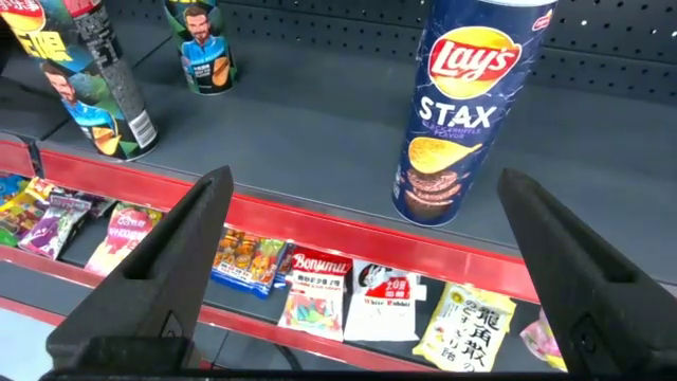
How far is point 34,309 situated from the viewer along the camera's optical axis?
1080mm

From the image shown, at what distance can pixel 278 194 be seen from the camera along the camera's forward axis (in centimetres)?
34.1

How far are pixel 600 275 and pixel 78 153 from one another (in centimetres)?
44.6

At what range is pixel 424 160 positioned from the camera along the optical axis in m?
0.263

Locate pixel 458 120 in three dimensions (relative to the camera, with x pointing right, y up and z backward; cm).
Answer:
(7.8, 4.7, -22.6)

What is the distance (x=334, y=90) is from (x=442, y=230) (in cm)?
24.4

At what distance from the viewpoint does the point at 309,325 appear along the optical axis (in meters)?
0.665

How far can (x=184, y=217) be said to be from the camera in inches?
3.85

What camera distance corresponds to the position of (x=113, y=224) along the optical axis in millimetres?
771

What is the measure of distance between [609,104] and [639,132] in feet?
0.186

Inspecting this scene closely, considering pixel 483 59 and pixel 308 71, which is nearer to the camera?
pixel 483 59

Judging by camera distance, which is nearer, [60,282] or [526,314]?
[526,314]

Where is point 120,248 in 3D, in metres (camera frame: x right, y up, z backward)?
(-0.467, -0.119, -0.747)

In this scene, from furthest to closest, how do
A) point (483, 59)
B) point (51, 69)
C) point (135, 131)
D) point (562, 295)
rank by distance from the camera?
point (135, 131)
point (51, 69)
point (483, 59)
point (562, 295)

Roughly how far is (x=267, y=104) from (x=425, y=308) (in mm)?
498

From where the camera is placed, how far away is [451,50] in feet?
0.646

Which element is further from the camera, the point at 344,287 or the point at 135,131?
the point at 344,287

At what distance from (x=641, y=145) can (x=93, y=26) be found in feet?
1.858

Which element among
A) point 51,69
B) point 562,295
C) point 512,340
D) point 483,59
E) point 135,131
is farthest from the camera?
point 512,340

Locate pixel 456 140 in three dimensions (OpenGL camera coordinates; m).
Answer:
(0.080, 0.035, -0.238)

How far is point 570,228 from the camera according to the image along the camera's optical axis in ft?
0.317

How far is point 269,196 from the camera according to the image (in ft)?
1.117

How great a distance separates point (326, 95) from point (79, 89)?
10.32 inches
